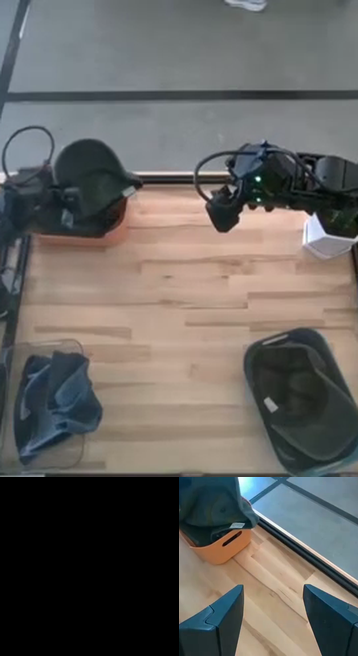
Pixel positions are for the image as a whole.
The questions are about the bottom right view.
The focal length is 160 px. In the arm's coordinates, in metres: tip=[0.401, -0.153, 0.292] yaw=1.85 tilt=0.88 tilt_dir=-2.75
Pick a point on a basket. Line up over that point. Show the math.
Basket: at (220, 547)
Spot straight below the gripper: (283, 638)
Error right in the image ≈ -0.141 m
Error up in the image ≈ 0.201 m
Image right, in the arm's axes = (cos(yaw), sin(yaw)) = (cos(1.85), sin(1.85)) = (-0.276, 0.961)
Image up, in the arm's axes = (-sin(yaw), cos(yaw)) = (-0.961, -0.276)
Move = error right · image right + error up · image up = -0.141 · (-0.276, 0.961) + 0.201 · (-0.961, -0.276) = (-0.154, -0.191) m
New position = tip + move = (0.401, -0.153) + (-0.154, -0.191) = (0.247, -0.344) m
Distance to move = √((-0.154)² + (-0.191)²) = 0.245 m
Lined up before moving (within 0.02 m)? 0.245 ≥ 0.02, so no
